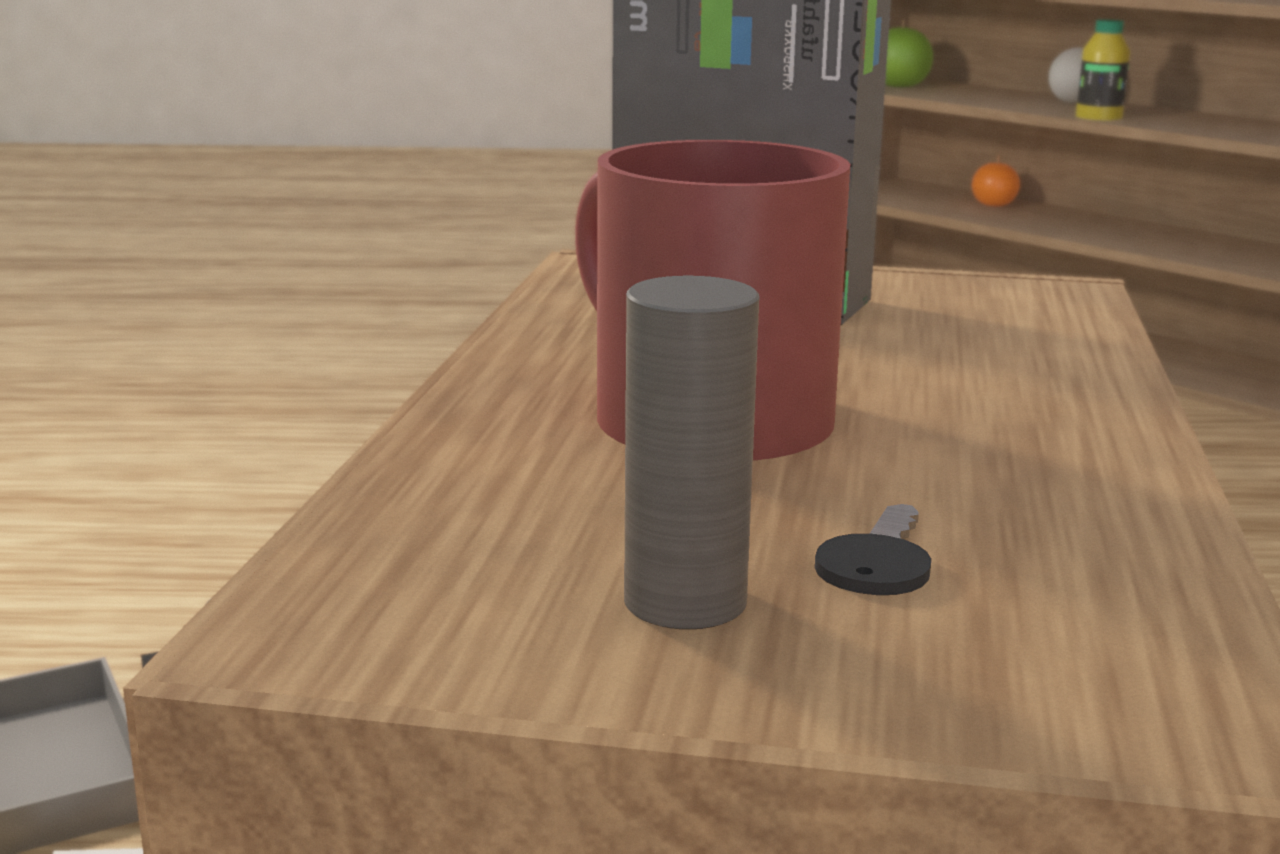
> If I'm looking through this camera, how far away is the key located at 877,557 in m? Roughly is fine. Digits only.
0.35
> Depth of the cylinder located at 689,449 from the viewer in m? Roughly is fine. Digits only.
0.31
> Who's closer to the camera, the mug located at 731,243 or the point at 223,646?
point at 223,646
